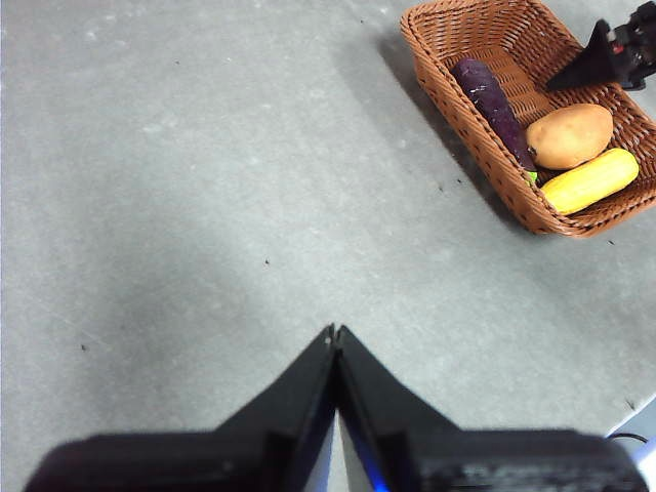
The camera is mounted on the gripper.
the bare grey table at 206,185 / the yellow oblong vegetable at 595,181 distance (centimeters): 34.9
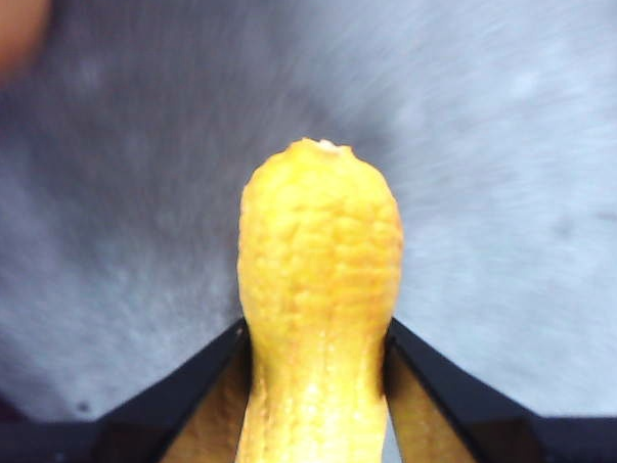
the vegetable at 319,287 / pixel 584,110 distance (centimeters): 14.9
